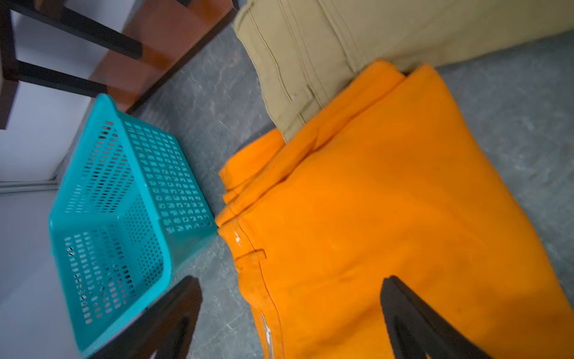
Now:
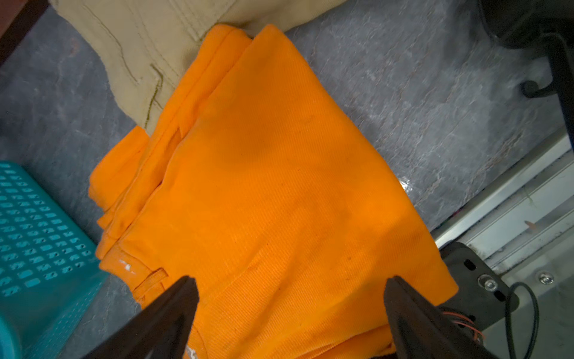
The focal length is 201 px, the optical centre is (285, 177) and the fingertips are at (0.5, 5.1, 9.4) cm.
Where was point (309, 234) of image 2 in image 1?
[415, 269]
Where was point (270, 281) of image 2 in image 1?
[360, 299]
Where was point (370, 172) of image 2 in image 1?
[508, 228]
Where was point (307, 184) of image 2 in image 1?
[424, 219]
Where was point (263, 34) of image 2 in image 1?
[419, 73]
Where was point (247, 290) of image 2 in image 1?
[335, 298]
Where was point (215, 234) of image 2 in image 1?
[317, 237]
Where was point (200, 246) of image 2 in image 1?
[300, 243]
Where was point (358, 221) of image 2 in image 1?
[478, 275]
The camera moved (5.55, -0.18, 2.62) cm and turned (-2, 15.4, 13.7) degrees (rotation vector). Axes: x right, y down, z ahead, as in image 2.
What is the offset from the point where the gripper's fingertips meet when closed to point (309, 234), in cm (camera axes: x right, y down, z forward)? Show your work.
Same point in image 1: (415, 269)
Lens distortion: small
Without the rotation = (415, 269) rotated by (2, -15.4, -13.7) degrees = (362, 227)
Disparity in x = 362 - 309 = 53 px
Pixels from centre = 362 - 285 = 77 px
Depth = (focal length * move right - pixels from centre * move ahead) / disparity = (201 * 5.55 - 77 * 2.62) / 53 = (1115.55 - 201.74) / 53 = 913.81 / 53 = 17.2 cm
Right of the camera ≈ 2.1 cm
Down from the camera ≈ 4.6 cm
Offset = (right, down, depth) - fingertips = (2.1, 4.6, 17.2) - (0.5, 5.1, 9.4) = (1.6, -0.5, 7.8) cm
If I closed now, would that point be between the fingertips? no
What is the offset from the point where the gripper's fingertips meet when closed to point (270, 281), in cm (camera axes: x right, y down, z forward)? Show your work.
Same point in image 1: (360, 299)
Lens distortion: small
Without the rotation = (360, 299) rotated by (2, -15.4, -13.7) degrees = (325, 268)
Disparity in x = 325 - 270 = 55 px
Pixels from centre = 325 - 285 = 40 px
Depth = (focal length * move right - pixels from centre * move ahead) / disparity = (201 * 5.55 - 40 * 2.62) / 55 = (1115.55 - 104.8) / 55 = 1010.75 / 55 = 18.4 cm
Right of the camera ≈ -1.4 cm
Down from the camera ≈ 9.0 cm
Offset = (right, down, depth) - fingertips = (-1.4, 9.0, 18.4) - (0.5, 5.1, 9.4) = (-1.9, 3.9, 9.0) cm
If I closed now, would that point be between the fingertips? no
